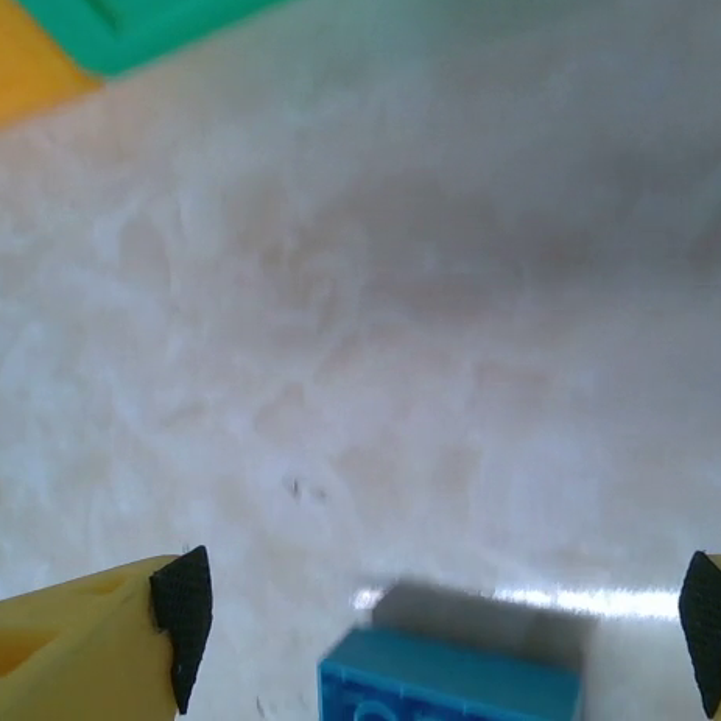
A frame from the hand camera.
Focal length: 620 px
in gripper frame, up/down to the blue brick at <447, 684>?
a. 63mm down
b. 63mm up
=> a.
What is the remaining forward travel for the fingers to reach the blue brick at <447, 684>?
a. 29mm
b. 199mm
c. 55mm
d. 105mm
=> a.
